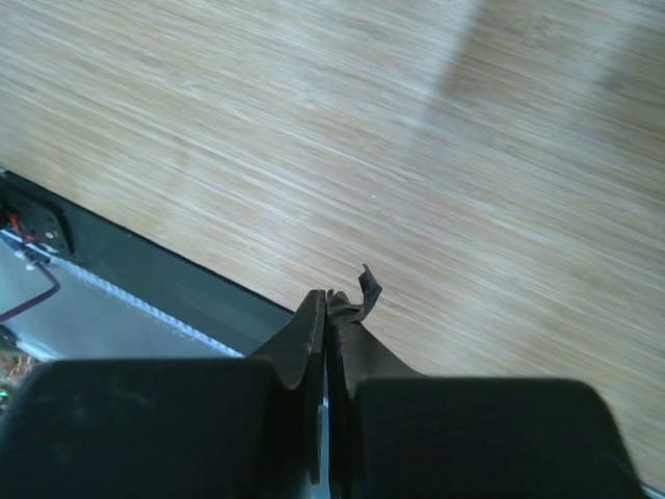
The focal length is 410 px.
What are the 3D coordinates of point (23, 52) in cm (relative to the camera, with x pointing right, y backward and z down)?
(-22.0, -28.5, -13.9)

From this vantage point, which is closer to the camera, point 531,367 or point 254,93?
point 254,93

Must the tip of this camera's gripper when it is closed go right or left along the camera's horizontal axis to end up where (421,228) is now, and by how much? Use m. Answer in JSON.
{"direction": "right", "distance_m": 0.054}

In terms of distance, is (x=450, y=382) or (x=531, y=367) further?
(x=531, y=367)

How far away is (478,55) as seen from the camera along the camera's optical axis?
0.17m

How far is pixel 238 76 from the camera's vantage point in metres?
0.23

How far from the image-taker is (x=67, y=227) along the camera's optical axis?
417mm

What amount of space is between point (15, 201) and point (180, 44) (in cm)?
30.9

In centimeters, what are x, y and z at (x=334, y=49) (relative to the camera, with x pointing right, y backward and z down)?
(0.0, -19.5, -9.6)

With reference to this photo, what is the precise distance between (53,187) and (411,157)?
0.36m

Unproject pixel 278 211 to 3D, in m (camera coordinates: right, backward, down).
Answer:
(-0.038, -0.281, -0.026)

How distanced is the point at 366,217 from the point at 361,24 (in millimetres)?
108

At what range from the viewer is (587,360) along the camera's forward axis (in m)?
0.25

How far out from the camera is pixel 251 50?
0.21 metres

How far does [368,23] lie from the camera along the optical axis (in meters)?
0.18

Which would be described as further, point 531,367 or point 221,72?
point 531,367

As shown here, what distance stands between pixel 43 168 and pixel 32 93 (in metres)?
0.09

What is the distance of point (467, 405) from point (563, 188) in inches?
7.58

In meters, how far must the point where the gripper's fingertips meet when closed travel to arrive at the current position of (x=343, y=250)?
0.13

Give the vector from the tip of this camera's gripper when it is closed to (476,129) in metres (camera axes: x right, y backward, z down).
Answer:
(0.070, -0.042, -0.075)

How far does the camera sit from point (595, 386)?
0.865 ft

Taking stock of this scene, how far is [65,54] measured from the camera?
0.27m

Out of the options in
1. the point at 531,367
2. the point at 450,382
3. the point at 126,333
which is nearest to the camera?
the point at 450,382

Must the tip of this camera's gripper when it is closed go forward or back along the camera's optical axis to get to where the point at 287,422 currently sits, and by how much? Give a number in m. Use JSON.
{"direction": "back", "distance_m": 0.100}

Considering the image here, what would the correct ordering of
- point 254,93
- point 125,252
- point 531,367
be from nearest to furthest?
point 254,93 → point 531,367 → point 125,252

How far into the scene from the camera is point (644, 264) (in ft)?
0.65
